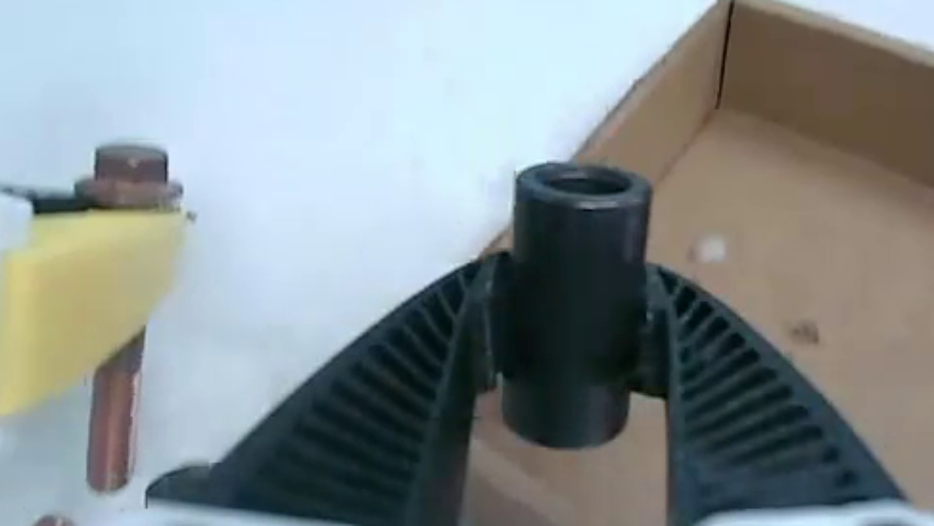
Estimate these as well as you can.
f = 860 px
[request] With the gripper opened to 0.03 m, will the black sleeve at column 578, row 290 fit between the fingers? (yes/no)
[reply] yes
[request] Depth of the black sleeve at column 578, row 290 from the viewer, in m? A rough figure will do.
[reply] around 0.12 m
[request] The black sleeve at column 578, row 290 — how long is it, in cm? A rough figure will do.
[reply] around 4 cm
